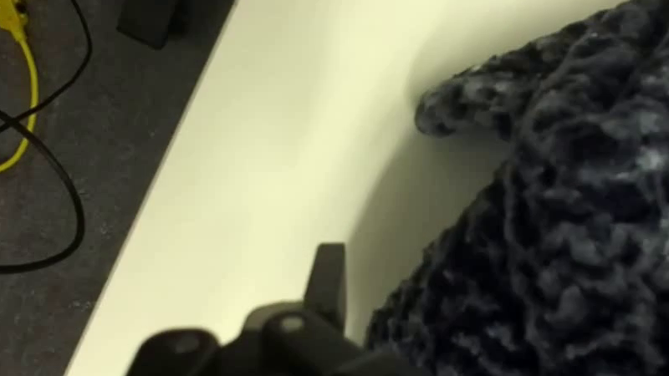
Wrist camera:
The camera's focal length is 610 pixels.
Find the bunched cloth. Give the pixel, then the depth in inches.
(600,201), 4.9 inches
Checking: how far is the point at (109,121) from my camera right now in inches? Reply in plain English.
Maybe 42.5 inches.
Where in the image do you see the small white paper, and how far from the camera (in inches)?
I can't see the small white paper here.
